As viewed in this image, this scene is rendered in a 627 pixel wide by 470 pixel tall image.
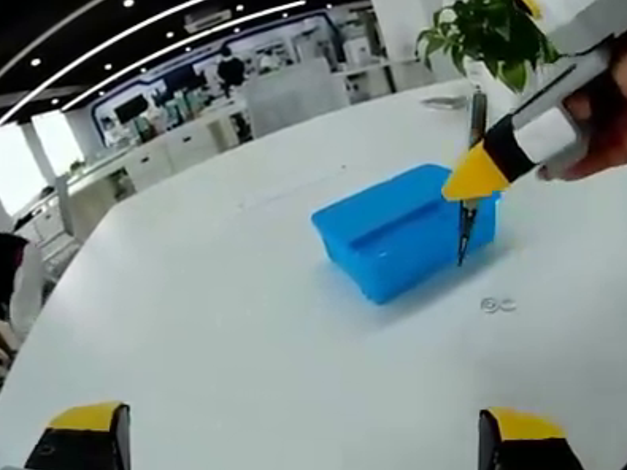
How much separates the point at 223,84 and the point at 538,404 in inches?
213.44

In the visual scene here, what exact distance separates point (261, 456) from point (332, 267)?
0.707 feet

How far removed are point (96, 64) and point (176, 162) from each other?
3627 mm

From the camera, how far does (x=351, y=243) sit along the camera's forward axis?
37.9cm

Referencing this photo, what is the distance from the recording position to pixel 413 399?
207 millimetres

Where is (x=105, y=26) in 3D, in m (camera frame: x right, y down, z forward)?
(-2.705, -2.786, 3.145)

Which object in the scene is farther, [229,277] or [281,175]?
[281,175]

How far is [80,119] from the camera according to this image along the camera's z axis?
4537mm

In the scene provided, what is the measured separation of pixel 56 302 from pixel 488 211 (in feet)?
2.453

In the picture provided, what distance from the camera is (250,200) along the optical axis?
0.612 m

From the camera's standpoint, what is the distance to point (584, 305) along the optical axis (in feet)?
0.689

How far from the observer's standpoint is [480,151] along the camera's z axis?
0.556 ft

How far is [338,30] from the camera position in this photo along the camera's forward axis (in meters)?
4.597

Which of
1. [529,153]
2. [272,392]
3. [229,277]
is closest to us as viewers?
[529,153]

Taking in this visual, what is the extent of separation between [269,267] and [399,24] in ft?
11.458

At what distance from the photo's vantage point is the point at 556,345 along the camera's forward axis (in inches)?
7.69

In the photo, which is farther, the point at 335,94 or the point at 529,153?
the point at 335,94

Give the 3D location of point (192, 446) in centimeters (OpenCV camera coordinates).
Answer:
(-9.6, 16.8, 21.6)

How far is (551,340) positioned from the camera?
200 mm

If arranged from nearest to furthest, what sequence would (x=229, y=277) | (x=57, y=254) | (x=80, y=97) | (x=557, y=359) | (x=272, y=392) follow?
1. (x=557, y=359)
2. (x=272, y=392)
3. (x=229, y=277)
4. (x=57, y=254)
5. (x=80, y=97)

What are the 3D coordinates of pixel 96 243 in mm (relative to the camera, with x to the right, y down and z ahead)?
(-561, 18, 736)

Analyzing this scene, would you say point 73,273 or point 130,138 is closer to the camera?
point 73,273

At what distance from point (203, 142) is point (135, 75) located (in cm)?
346.4
